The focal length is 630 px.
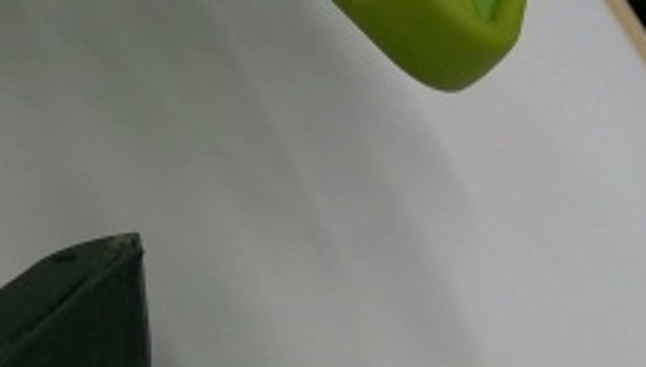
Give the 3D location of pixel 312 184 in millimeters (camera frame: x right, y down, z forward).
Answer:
(-2, 0, 185)

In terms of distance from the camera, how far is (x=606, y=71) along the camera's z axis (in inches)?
13.07

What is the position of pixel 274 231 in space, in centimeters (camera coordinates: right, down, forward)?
(-1.2, 1.3, 17.1)

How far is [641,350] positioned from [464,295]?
9.5 centimetres

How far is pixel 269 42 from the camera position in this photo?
0.659 ft

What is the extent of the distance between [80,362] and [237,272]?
0.087 metres

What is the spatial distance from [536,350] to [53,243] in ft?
0.492

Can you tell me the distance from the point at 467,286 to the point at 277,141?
0.076m

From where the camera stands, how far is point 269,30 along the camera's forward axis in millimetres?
203

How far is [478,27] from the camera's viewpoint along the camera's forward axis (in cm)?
9.3

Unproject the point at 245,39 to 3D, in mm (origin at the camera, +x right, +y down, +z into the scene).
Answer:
(-23, -43, 196)

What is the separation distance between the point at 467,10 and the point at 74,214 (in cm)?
9.7

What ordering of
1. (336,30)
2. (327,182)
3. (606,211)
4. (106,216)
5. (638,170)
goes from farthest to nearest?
(638,170) → (606,211) → (336,30) → (327,182) → (106,216)

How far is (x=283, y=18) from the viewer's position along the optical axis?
20.9 centimetres

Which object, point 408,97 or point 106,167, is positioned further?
point 408,97

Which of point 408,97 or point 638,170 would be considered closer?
point 408,97

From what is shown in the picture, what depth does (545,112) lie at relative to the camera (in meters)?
0.276

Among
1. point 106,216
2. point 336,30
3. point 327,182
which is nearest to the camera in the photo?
point 106,216

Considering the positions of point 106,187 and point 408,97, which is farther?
point 408,97

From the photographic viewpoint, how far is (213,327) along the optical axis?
0.491ft

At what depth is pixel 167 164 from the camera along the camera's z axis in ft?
0.533

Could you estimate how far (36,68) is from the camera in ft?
0.511

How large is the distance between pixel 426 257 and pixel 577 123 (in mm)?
136
